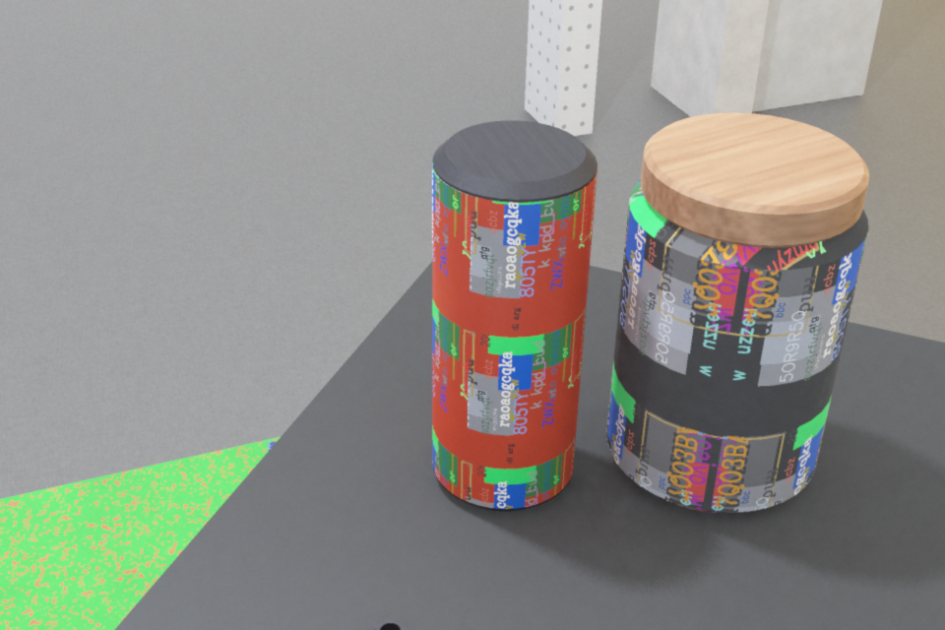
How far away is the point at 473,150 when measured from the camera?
0.389 metres

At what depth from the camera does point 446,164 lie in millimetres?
383

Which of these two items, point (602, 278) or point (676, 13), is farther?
point (676, 13)

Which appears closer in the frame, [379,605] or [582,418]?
[379,605]

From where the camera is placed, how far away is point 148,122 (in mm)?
2980

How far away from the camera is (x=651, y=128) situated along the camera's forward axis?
3.000 m

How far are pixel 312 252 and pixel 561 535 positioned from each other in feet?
6.813

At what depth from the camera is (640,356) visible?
1.391 feet

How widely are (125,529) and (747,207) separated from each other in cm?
65.0

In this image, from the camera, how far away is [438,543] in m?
0.430

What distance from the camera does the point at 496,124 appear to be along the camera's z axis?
1.332 feet

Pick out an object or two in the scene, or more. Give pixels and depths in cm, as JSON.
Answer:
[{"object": "jar", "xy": [733, 308], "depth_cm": 39.1}]

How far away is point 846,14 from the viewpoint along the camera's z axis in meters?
3.034

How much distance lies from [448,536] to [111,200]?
236.3 cm

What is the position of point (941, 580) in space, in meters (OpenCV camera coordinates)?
(0.161, 0.091, 0.420)

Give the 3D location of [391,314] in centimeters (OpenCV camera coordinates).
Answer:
(-3.7, 0.0, 55.3)

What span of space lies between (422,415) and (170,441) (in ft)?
5.092

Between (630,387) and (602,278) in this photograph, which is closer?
(630,387)
